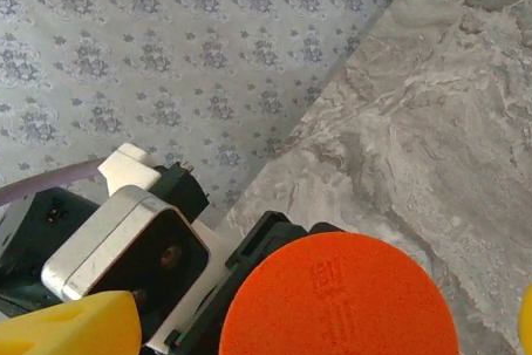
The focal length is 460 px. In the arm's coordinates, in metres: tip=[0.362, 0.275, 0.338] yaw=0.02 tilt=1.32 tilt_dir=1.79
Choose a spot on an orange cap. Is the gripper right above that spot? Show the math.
Orange cap: at (339, 329)
Spot straight below the gripper: (329, 309)
Offset right in the picture ≈ 0.001 m
Offset up in the picture ≈ -0.004 m
Picture right, in the arm's axes = (cos(yaw), sin(yaw)) = (cos(0.02), sin(0.02)) = (1.000, 0.020)
Picture up, in the arm's axes = (-sin(yaw), cos(yaw)) = (-0.020, 1.000)
Move = offset right × picture right + offset up × picture up = 0.001 × (1.000, 0.020) + (-0.004) × (-0.020, 1.000) = (0.001, -0.004) m
New position = tip + move = (0.362, 0.275) + (0.001, -0.004) = (0.363, 0.271) m
Length of the move = √(0.001² + (-0.004)²) = 0.004 m
Lined up (within 0.02 m)? 0.004 < 0.02, so yes
